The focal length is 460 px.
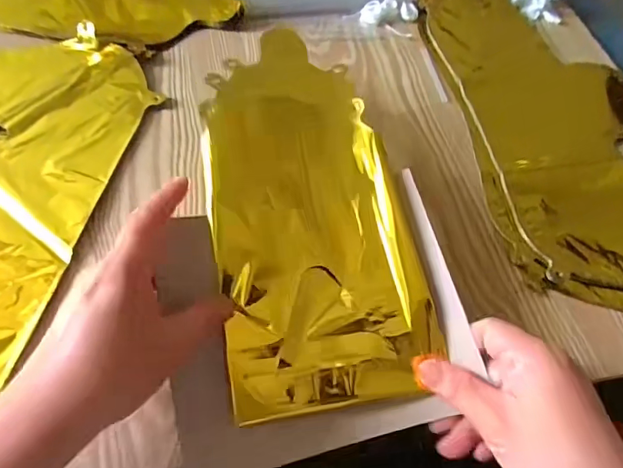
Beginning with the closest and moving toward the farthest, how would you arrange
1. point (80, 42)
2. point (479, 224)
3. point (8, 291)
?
point (8, 291), point (479, 224), point (80, 42)

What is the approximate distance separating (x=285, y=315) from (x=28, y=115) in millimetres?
298

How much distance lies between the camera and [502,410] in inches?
9.72

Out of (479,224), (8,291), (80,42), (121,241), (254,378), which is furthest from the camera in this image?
(80,42)

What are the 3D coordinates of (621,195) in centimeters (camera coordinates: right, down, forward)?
(28.8, -3.5, 42.4)

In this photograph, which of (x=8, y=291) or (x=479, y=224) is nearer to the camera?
(x=8, y=291)

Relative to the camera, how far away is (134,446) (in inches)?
10.87

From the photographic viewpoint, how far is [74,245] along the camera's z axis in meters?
0.342

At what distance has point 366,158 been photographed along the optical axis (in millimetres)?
330

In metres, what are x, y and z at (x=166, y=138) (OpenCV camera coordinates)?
(-0.130, -0.086, 0.409)

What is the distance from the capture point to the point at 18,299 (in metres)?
0.313

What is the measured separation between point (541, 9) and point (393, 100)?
9.99 inches

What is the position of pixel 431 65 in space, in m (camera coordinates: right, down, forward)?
(0.127, -0.177, 0.482)

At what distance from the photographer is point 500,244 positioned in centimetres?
37.3

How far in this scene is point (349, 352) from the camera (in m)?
0.293

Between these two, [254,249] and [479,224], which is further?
[479,224]

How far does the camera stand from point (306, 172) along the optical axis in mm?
330

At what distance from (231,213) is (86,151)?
16.6 centimetres

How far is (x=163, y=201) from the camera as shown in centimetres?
26.9

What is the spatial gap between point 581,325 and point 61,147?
43.7 cm

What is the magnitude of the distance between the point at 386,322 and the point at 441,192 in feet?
0.504

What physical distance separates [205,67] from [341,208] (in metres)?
0.240
